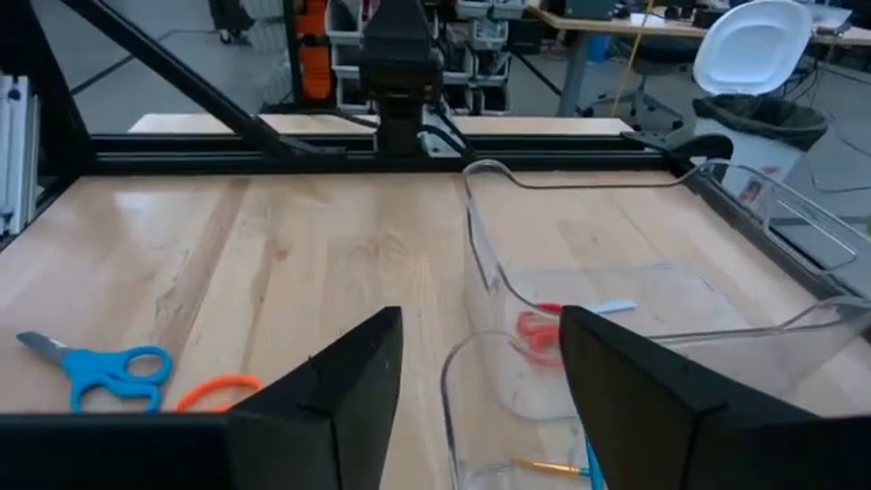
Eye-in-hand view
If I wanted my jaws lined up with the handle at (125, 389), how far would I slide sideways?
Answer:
Left by 20.7 cm.
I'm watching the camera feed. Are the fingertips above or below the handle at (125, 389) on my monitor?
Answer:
Above.
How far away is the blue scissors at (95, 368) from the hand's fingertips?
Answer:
29.8 cm.
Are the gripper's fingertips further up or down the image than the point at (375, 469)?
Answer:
Up.
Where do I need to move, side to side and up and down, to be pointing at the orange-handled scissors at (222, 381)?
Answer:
Left by 15.1 cm, down by 12.7 cm.
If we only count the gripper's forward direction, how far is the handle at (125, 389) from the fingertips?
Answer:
13.0 cm.
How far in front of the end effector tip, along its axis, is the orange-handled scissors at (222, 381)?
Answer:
14.1 cm.
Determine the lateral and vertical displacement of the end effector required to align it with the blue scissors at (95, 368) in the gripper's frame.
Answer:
Left by 23.3 cm, down by 11.8 cm.
